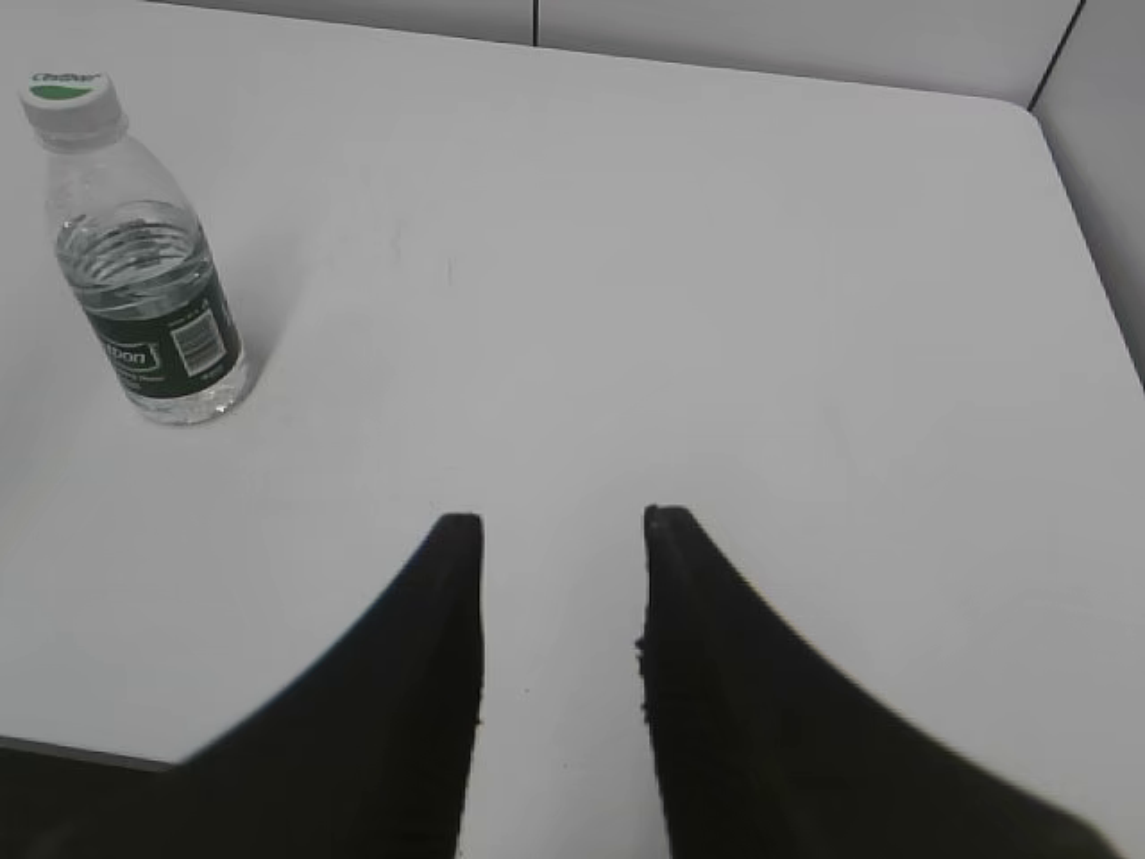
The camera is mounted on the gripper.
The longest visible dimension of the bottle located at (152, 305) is 16.3 centimetres.
